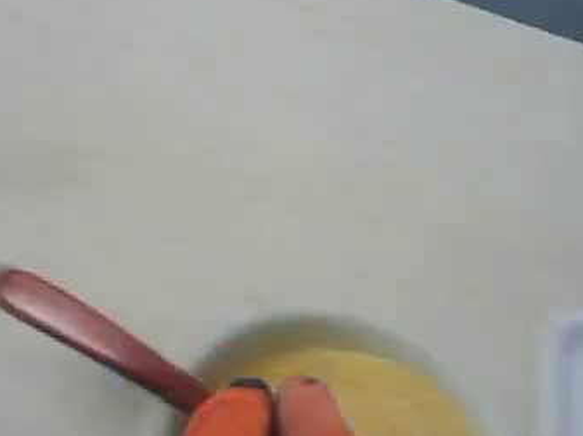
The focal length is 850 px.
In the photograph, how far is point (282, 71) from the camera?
42.9 centimetres

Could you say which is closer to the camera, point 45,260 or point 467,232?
point 45,260

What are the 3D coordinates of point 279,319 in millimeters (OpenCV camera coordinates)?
(-4, 34, 287)

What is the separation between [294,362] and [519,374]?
0.128 metres

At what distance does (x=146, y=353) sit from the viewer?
0.255 m

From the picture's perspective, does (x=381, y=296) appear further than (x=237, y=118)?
No

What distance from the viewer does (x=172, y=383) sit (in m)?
0.251

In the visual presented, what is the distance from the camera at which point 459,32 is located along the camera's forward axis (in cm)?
49.5

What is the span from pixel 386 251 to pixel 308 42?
0.423ft

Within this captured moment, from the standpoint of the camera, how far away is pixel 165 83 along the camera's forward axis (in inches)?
15.72

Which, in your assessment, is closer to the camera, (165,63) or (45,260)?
(45,260)

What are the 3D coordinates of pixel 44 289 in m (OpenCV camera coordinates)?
(-0.076, 0.022, 0.260)

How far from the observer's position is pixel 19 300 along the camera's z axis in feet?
0.845

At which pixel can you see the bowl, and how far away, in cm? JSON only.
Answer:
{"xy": [504, 433], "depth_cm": 28.9}

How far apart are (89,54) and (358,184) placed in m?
0.140

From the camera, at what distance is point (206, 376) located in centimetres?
27.1

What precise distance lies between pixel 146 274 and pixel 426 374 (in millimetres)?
118

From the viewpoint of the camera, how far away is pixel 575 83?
1.651ft
